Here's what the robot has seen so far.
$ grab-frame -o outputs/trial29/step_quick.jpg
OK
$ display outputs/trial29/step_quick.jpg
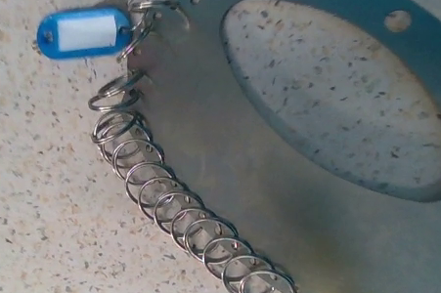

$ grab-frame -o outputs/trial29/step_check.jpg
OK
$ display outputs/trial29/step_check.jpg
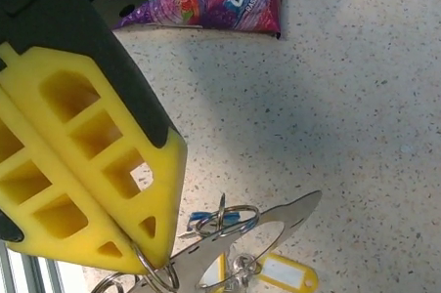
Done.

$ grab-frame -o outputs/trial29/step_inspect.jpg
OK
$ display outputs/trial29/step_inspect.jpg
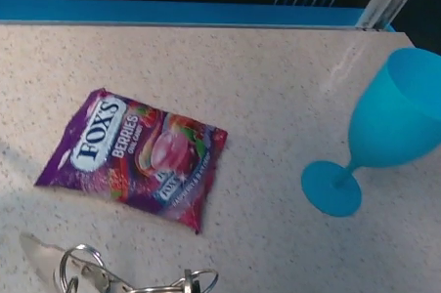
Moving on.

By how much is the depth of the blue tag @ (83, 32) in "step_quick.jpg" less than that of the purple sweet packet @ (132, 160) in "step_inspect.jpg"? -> 0.190 meters
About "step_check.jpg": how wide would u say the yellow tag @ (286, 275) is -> 0.023 meters
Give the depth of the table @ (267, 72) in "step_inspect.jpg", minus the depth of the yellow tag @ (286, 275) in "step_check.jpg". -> 0.242 meters
